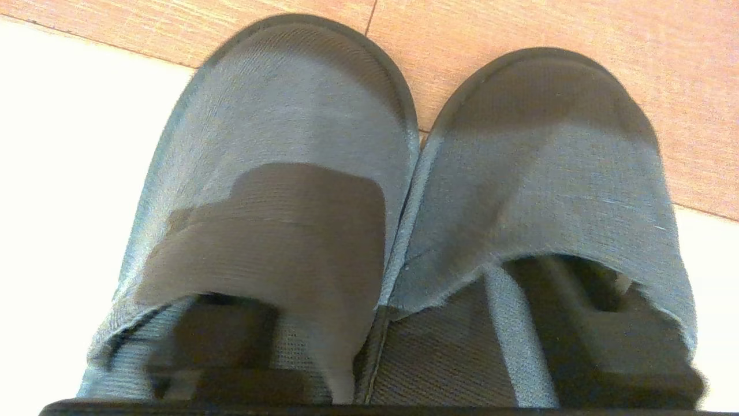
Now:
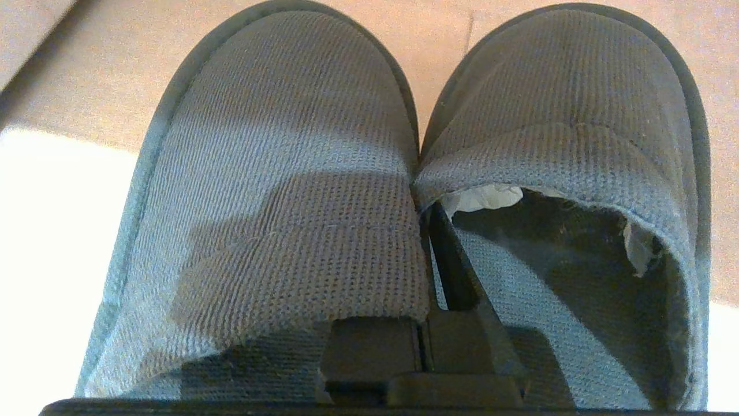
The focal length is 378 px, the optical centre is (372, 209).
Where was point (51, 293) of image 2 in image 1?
out of view
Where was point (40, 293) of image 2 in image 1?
out of view
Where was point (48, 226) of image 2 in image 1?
out of view
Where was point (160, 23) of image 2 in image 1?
out of view
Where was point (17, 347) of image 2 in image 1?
out of view
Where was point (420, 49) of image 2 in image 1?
out of view
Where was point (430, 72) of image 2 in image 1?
out of view
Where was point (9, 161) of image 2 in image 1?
out of view
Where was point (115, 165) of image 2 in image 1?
out of view
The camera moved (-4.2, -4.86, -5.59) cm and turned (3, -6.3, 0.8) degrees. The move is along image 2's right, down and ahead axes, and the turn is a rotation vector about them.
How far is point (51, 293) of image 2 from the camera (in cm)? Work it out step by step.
In image 1: out of view, so can't triangulate
Estimated depth ≈ 22.7 cm
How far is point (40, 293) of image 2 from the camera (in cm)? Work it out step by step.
In image 1: out of view, so can't triangulate
Estimated depth ≈ 22.7 cm
